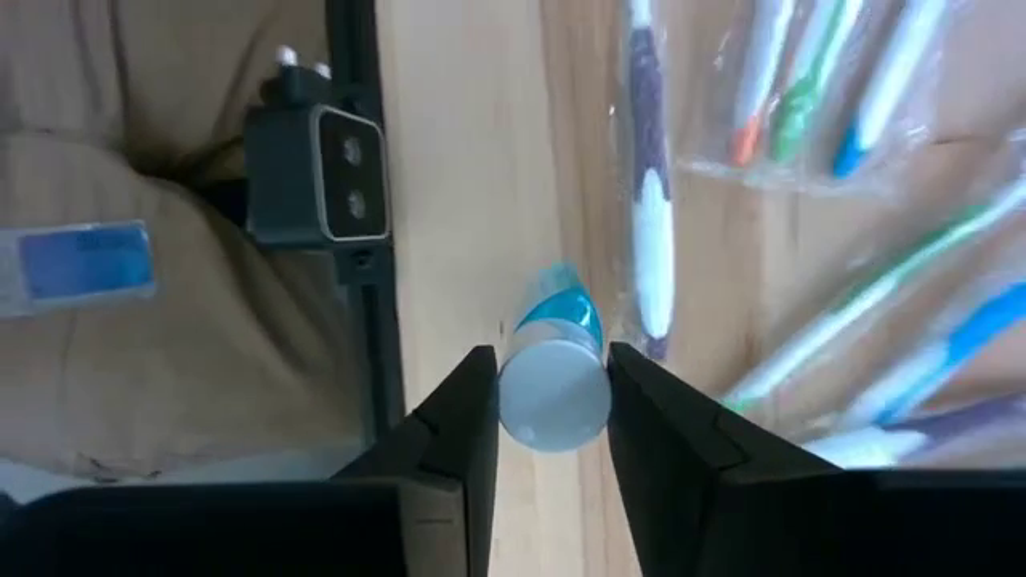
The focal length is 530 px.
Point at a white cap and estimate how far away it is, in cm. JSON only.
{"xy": [553, 379], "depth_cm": 10.2}
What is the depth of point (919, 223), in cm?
18.2
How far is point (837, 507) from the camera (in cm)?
4.2
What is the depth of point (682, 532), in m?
0.070
